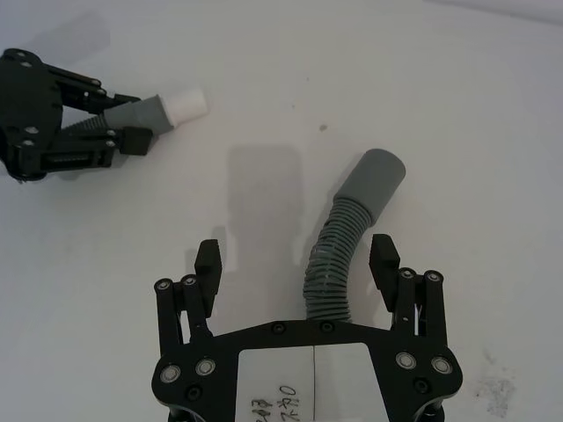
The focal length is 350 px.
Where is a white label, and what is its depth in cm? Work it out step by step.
Position in the image: (308, 387)
Edges: (237, 382), (377, 382)
Apparent span = 377 − 237 = 140 px
Actual span ≈ 4.1 cm
Depth = focal length × actual span / apparent span = 350 × 4.1 / 140 = 10.2 cm
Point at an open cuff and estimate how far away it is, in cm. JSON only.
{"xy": [376, 178], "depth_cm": 18.5}
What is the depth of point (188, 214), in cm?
22.1
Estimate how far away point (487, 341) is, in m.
0.175
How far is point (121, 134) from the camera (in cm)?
22.8
